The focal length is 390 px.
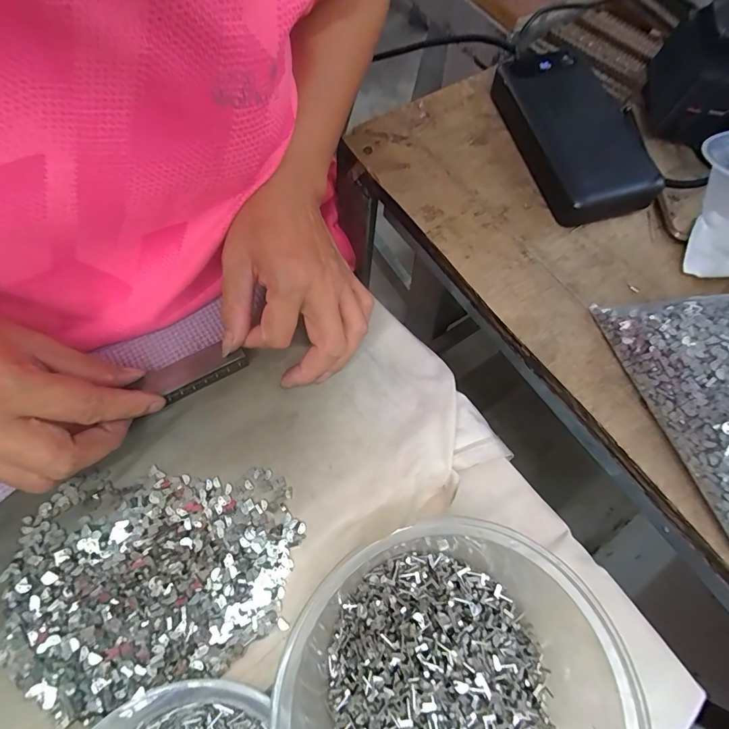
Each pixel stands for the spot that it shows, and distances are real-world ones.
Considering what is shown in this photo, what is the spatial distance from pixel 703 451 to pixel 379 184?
27.1 cm

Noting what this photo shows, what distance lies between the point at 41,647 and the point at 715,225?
1.598 feet

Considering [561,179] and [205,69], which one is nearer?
[205,69]

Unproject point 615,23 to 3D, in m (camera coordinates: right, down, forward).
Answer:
(0.246, -0.334, 0.384)

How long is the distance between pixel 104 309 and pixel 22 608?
180mm

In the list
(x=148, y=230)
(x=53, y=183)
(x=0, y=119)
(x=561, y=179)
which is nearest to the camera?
(x=0, y=119)

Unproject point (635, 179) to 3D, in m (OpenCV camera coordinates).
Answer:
(0.194, -0.133, 0.281)

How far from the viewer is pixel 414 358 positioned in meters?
0.29

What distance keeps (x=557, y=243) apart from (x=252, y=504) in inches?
10.99

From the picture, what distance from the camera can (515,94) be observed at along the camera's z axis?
0.32m

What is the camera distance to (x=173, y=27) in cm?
16.6

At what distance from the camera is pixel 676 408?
0.726ft

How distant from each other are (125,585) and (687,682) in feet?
1.07

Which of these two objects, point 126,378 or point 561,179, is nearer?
point 126,378

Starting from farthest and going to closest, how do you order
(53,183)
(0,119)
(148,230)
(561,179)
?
(561,179), (148,230), (53,183), (0,119)

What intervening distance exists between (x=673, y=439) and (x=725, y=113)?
27.0 centimetres

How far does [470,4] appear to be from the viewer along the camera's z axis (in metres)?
0.49

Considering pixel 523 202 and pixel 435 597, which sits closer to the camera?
pixel 435 597

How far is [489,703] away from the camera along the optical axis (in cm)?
18.0

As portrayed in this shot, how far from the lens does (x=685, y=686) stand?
0.761ft

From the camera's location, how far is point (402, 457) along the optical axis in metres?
0.25

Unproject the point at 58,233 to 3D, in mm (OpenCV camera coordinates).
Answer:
(-163, -70, 208)

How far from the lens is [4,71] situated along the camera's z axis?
157 millimetres
